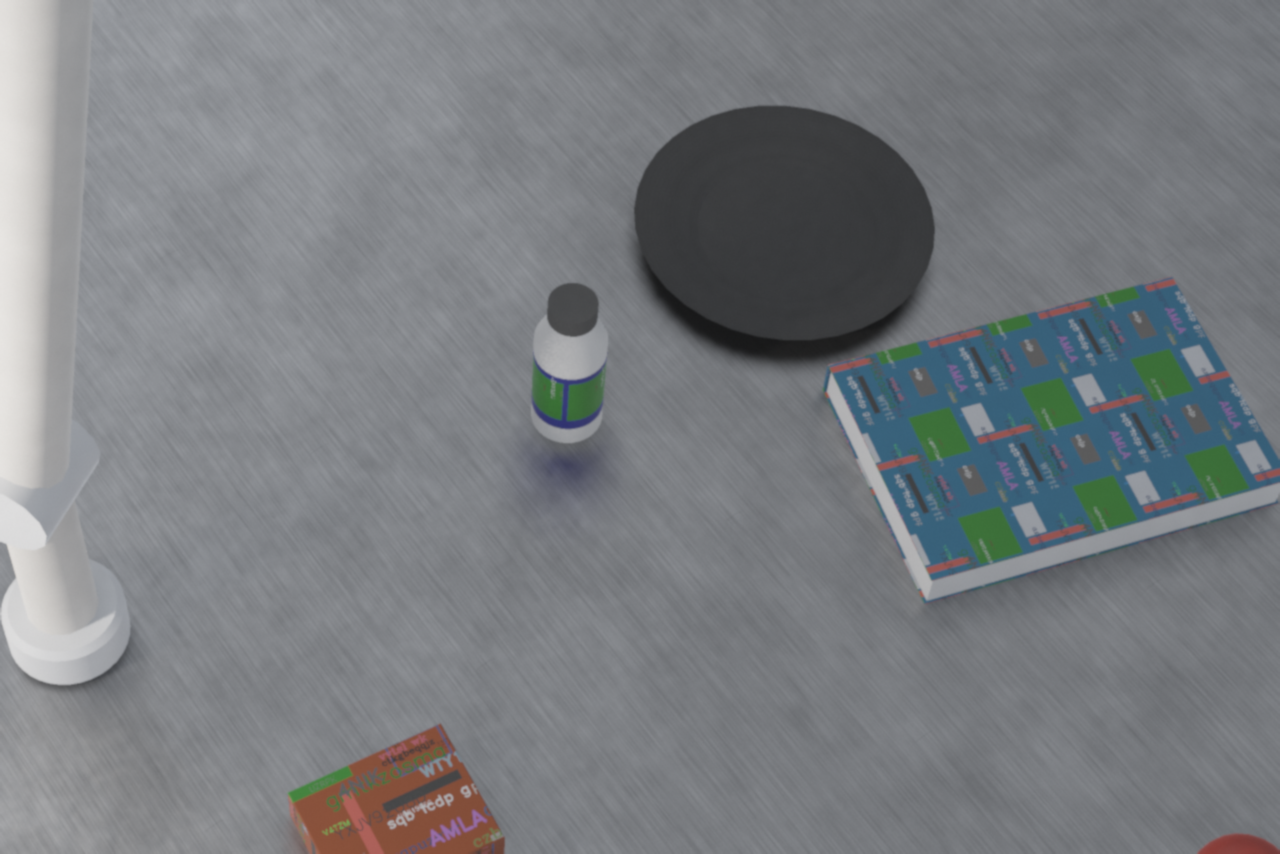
What's the range from the camera to the spot at x=774, y=119?
Options: 311 cm | 168 cm
168 cm
dist the bottle seen at x=569, y=365 to the plate seen at x=784, y=222?
Options: 15 cm | 24 cm | 58 cm | 37 cm
24 cm
Depth of the bottle seen at x=569, y=365 from the viewer?
Options: 147 cm | 264 cm
147 cm
Less than 200 cm between the lens and the plate seen at x=784, y=222?
Options: No | Yes
Yes
Is it more than 81 cm from the camera to the book seen at x=1051, y=438?
Options: No | Yes
Yes
